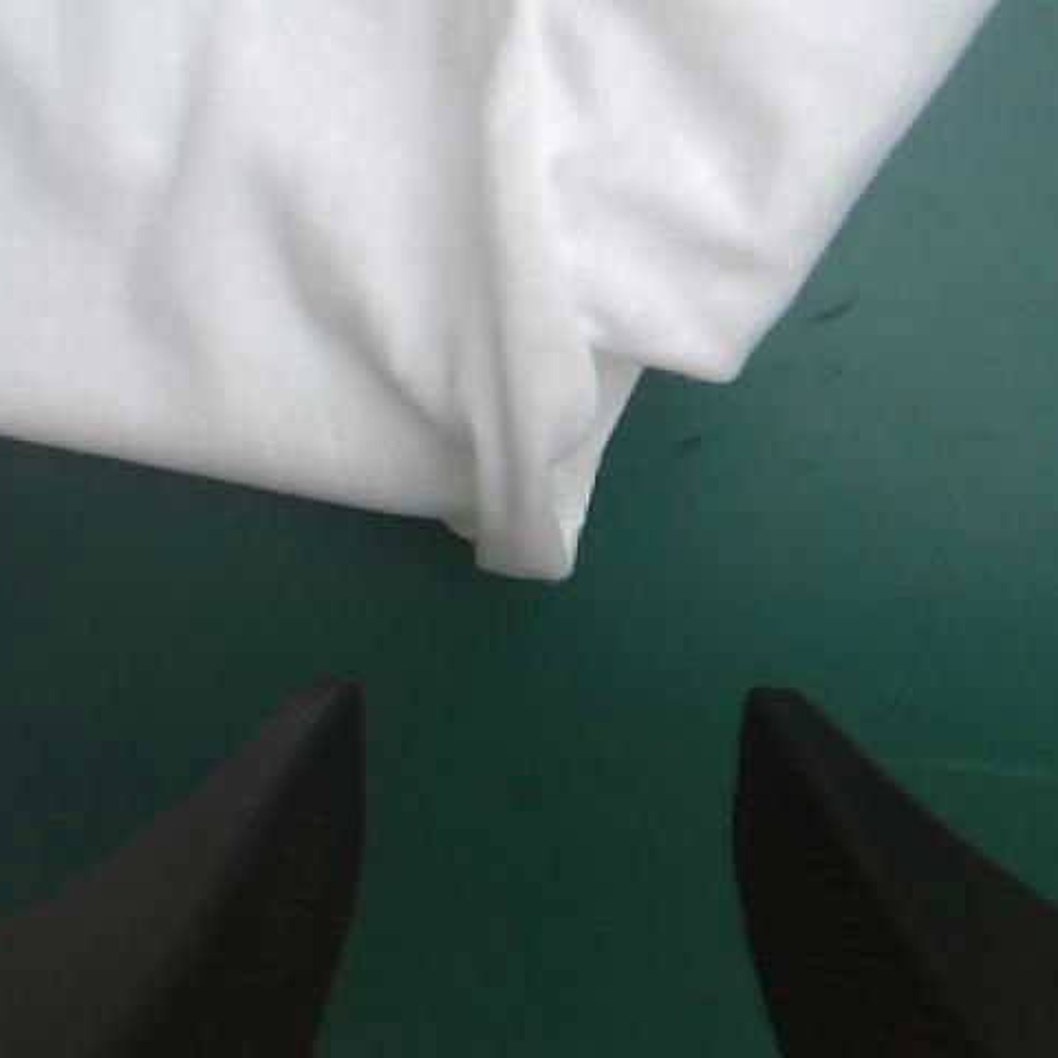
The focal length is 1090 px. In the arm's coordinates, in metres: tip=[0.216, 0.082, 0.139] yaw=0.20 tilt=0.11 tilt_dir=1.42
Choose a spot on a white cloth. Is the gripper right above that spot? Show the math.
White cloth: at (349, 252)
Going straight down, the gripper lands at: (536, 593)
Error right in the picture ≈ -0.029 m
Error up in the picture ≈ 0.052 m
Picture right, in the arm's axes = (cos(yaw), sin(yaw)) = (cos(0.20), sin(0.20)) = (0.980, 0.199)
Picture up, in the arm's axes = (-sin(yaw), cos(yaw)) = (-0.199, 0.980)
Move = error right × picture right + error up × picture up = -0.029 × (0.980, 0.199) + 0.052 × (-0.199, 0.980) = (-0.039, 0.045) m
Goal = tip + move = (0.216, 0.082) + (-0.039, 0.045) = (0.177, 0.127) m
Distance to move = √((-0.039)² + 0.045²) = 0.060 m
Lined up (within 0.02 m)? 0.060 ≥ 0.02, so no
